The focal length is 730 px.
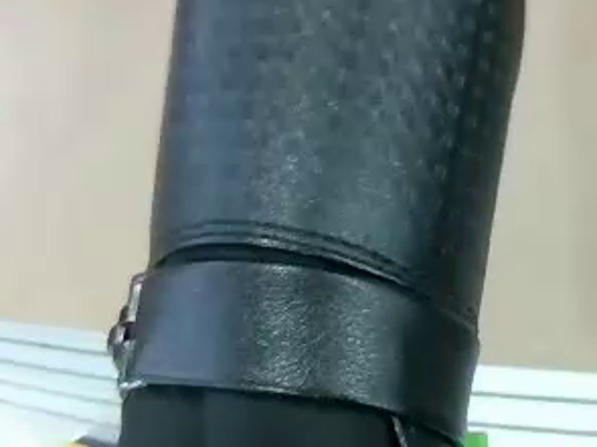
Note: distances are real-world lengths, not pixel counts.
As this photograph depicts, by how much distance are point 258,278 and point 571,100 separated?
35.1cm

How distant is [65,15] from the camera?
0.585 meters

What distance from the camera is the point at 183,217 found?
124mm

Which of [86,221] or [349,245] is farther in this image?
[86,221]

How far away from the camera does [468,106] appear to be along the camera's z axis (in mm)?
125

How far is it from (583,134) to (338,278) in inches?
13.55

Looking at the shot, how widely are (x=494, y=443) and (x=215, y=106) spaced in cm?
56.4

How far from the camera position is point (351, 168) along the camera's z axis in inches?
4.57

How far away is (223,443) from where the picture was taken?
0.352 feet

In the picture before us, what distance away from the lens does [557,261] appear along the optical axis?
0.431m

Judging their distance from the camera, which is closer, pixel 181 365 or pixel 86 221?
pixel 181 365

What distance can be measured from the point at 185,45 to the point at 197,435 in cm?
7.0

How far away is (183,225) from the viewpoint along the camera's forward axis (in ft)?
0.404

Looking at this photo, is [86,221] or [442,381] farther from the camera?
[86,221]

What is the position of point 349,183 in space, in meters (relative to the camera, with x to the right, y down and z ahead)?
(0.008, -0.006, 0.116)

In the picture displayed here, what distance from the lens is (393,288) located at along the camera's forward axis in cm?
11.4

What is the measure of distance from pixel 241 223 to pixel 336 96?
0.026 m

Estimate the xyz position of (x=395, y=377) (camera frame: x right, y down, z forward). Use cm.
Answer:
(1.4, 2.3, 10.9)

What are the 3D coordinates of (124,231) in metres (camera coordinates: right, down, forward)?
(-0.142, 0.005, 0.590)

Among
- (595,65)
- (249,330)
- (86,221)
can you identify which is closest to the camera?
(249,330)

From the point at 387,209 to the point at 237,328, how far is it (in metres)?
0.030

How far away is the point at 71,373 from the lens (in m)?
0.858

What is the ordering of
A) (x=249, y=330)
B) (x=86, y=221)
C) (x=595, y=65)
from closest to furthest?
(x=249, y=330) → (x=595, y=65) → (x=86, y=221)
